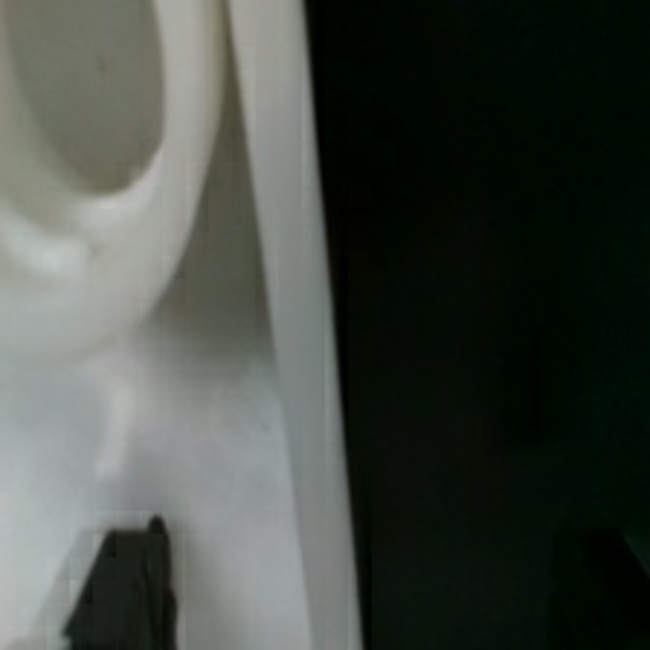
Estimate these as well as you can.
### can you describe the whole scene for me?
it's a blurry close-up split into a pale left side and a nearly black right side. on the left there's a smooth, rounded white loop shape against a pale grey surface, with a dark object poking in at the bottom. a pale strip runs down the middle along the edge of the dark area.

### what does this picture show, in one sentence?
a blurry close-up of a white rounded loop shape and a pale surface, with a very dark area filling the other side.

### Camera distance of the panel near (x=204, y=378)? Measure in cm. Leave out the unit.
7.9

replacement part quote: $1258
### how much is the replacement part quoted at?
the replacement part is quoted at $1258.

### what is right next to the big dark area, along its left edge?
a pale, narrow strip

